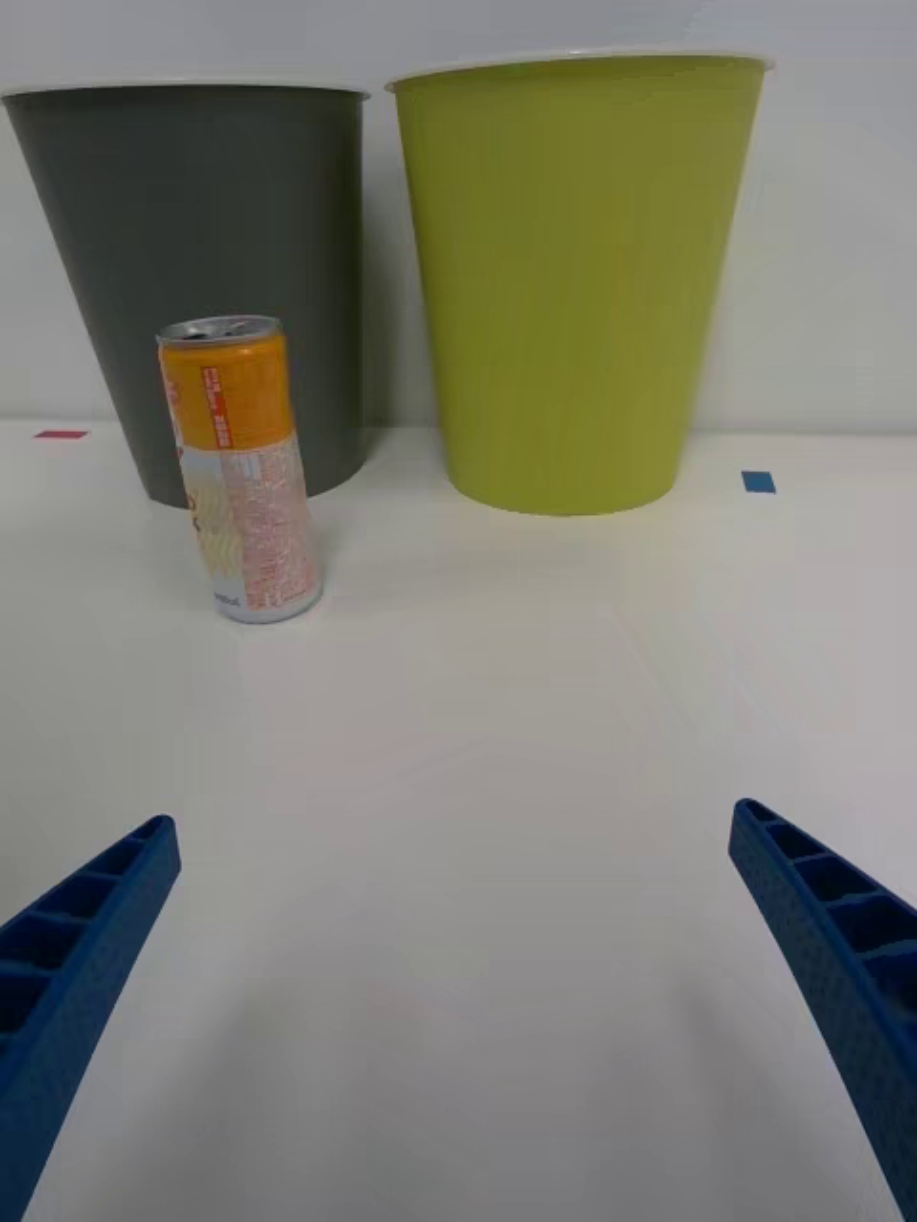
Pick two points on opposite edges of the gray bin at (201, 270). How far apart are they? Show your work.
True size ≈ 17.0 cm
Edges: (75, 295), (362, 295)
Size in the image = 362 - 75 = 287 px
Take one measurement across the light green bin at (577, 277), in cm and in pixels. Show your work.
True size ≈ 22.9 cm
Edges: (576, 60), (605, 512)
Size in the image = √((605 - 576)² + (512 - 60)²) = 453 px
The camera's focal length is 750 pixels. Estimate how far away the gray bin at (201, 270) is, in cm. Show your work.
Depth = focal length × true size / size in the image = 750 × 17.0 / 287 = 44.4 cm
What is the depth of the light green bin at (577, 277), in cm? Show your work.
Depth = focal length × true size / size in the image = 750 × 22.9 / 453 = 37.9 cm
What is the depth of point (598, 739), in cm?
28.5
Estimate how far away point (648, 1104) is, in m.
0.174
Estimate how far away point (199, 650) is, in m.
0.347
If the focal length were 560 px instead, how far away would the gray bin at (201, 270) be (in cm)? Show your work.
Depth = focal length × true size / size in the image = 560 × 17.0 / 287 = 33.2 cm
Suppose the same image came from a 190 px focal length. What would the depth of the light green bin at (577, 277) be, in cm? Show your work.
Depth = focal length × true size / size in the image = 190 × 22.9 / 453 = 9.6 cm
